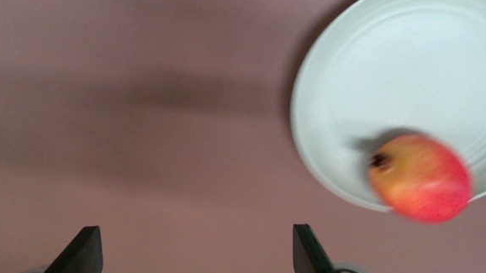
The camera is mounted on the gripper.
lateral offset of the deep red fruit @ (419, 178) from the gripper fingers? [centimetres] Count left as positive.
-17.7
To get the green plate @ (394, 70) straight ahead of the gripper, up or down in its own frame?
up
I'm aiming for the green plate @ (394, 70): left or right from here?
right
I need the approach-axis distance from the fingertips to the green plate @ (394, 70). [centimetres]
14.0
